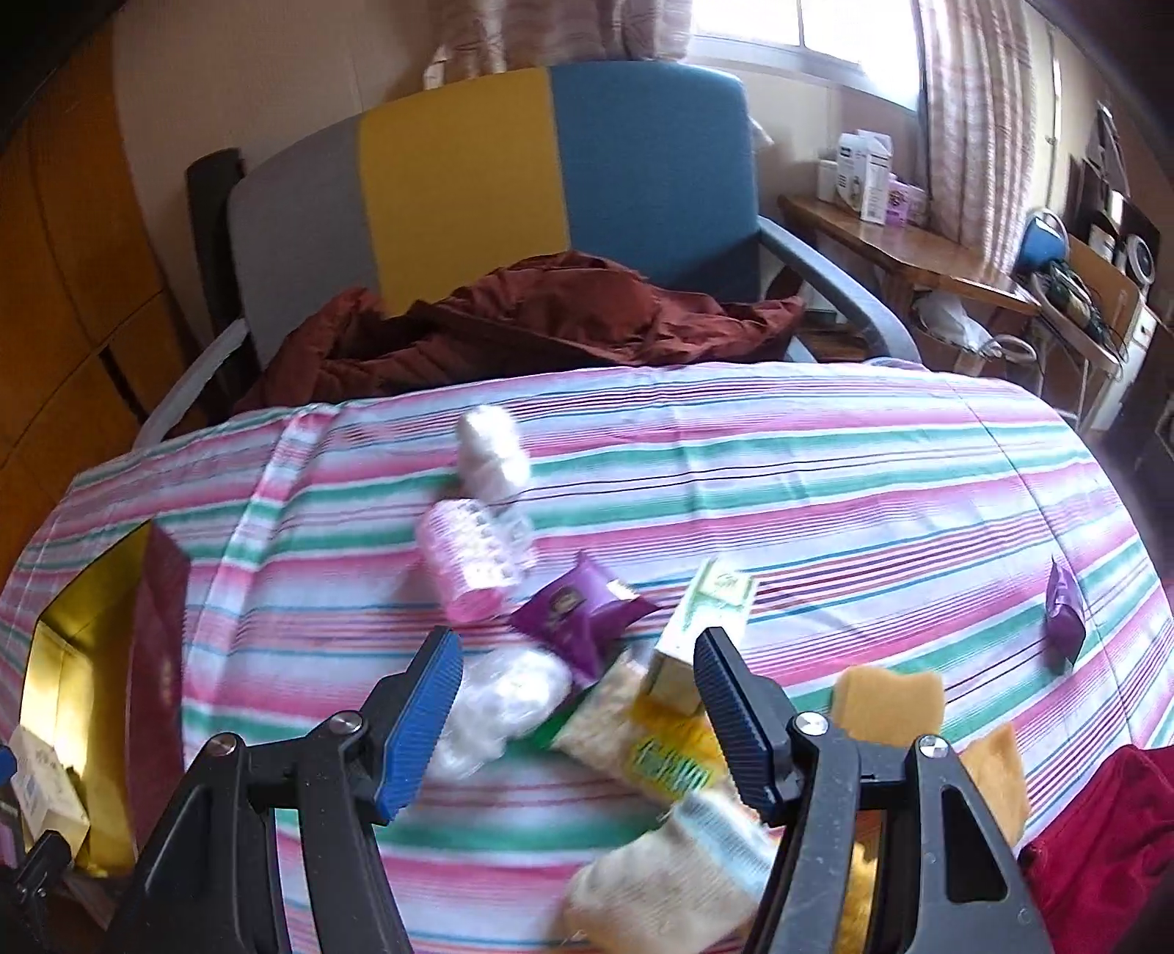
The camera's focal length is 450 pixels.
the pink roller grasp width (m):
0.044
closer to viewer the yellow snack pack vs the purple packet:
yellow snack pack
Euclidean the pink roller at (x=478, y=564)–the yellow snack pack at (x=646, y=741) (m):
0.119
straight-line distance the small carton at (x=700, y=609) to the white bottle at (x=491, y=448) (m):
0.166
